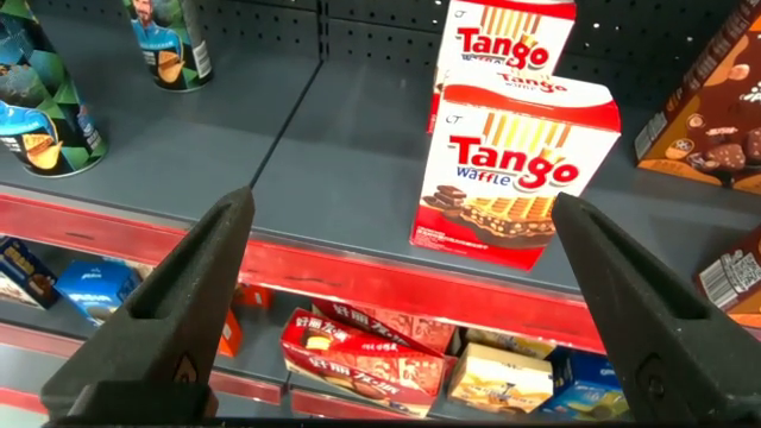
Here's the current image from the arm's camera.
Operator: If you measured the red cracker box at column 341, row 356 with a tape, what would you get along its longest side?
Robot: 24.7cm
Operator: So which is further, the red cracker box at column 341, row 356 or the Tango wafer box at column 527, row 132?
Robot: The red cracker box
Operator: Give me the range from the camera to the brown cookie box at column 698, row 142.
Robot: 37.5cm
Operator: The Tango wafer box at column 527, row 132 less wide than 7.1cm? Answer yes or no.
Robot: No
